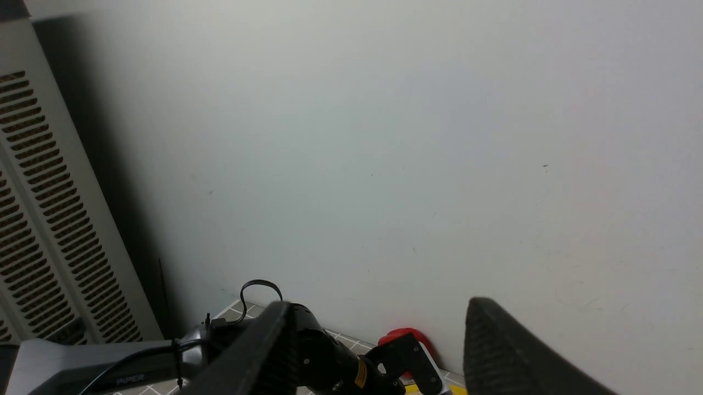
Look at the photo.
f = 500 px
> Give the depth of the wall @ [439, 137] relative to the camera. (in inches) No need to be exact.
approximately 24 in
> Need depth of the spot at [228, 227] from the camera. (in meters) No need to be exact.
approximately 0.99 m
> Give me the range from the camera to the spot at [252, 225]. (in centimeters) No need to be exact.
approximately 93 cm
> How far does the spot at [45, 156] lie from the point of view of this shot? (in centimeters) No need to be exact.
approximately 94 cm
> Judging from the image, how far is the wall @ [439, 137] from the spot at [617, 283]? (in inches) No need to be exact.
approximately 10 in
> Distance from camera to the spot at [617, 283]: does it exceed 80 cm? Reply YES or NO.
NO
